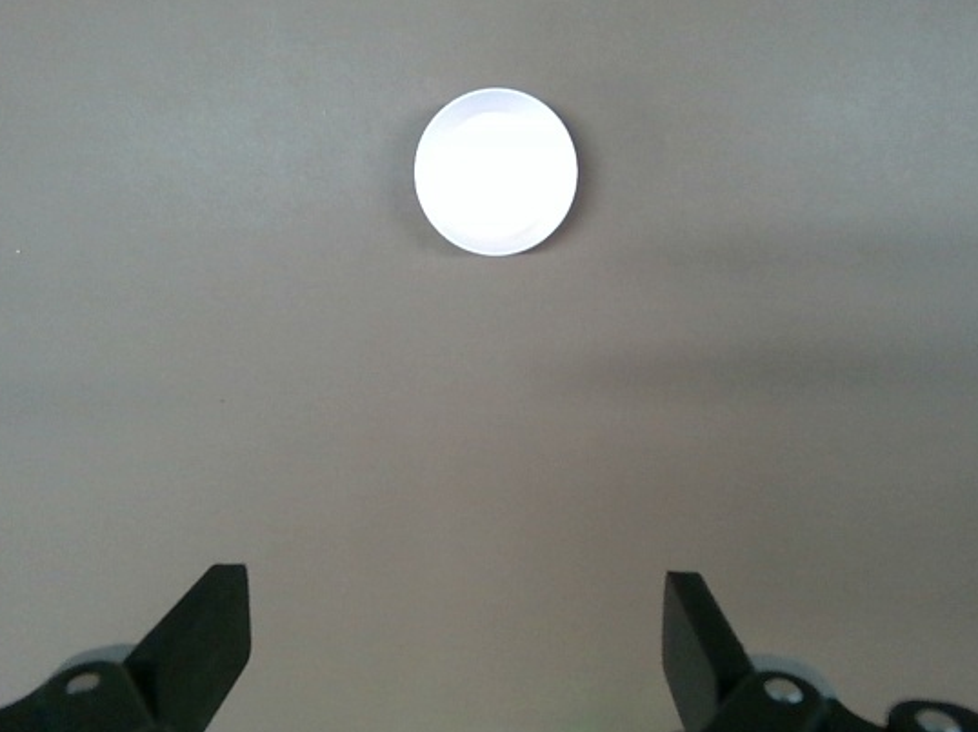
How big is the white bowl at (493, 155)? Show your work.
True size ≈ 12.0 cm
Edge pixels: (496, 89), (496, 255)
Size in the image = 255 − 89 = 166 px
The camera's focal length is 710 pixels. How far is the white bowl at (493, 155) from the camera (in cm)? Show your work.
Distance from the camera = focal length × true size ÷ size in the image = 710 × 12.0 ÷ 166 = 51.3 cm
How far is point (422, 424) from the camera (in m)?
0.597
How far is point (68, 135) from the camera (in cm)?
55.6
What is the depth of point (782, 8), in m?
0.520
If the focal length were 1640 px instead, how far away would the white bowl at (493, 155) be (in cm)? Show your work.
Distance from the camera = focal length × true size ÷ size in the image = 1640 × 12.0 ÷ 166 = 118.6 cm
